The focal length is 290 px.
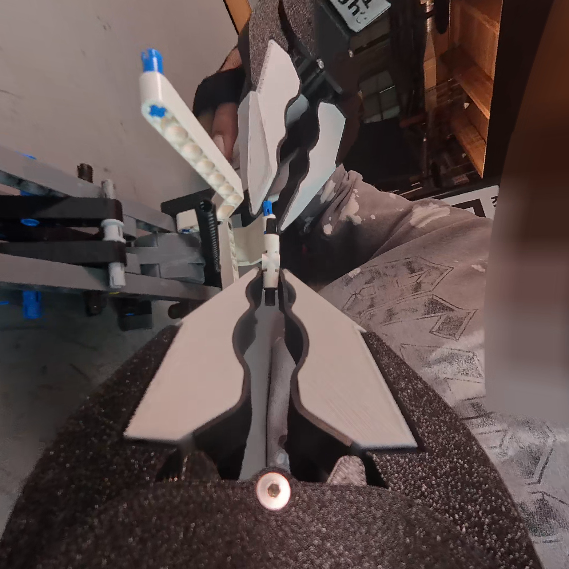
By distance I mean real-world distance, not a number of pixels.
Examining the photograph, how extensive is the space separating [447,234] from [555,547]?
29.5cm

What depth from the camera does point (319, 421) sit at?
0.066 metres

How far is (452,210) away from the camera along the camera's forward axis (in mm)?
414

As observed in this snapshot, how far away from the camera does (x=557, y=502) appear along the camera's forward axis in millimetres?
213

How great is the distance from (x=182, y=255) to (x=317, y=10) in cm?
18.6

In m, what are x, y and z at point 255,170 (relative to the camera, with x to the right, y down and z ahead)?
(-0.016, -0.059, 0.155)

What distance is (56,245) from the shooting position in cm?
9.2

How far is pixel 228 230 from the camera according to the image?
0.481 ft

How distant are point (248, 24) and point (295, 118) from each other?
61 mm

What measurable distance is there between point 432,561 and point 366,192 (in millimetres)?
431

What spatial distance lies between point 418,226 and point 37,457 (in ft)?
1.400

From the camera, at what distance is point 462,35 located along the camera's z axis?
5.001 meters

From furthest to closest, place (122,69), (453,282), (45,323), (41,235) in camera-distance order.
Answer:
(453,282) > (122,69) > (45,323) > (41,235)

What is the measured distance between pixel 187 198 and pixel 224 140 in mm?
73

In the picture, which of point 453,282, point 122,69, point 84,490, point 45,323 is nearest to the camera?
point 84,490

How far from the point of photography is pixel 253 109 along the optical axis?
0.517 ft

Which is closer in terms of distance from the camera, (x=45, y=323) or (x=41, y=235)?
(x=41, y=235)

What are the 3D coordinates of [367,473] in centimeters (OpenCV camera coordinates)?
(1.7, 3.9, 5.9)

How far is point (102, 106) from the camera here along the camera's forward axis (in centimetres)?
18.4

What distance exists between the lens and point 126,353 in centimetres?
15.4

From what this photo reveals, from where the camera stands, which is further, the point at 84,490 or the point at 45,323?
the point at 45,323

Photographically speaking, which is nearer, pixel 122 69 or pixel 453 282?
pixel 122 69

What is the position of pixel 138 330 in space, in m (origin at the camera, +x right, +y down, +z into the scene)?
(-0.086, 0.028, 0.165)
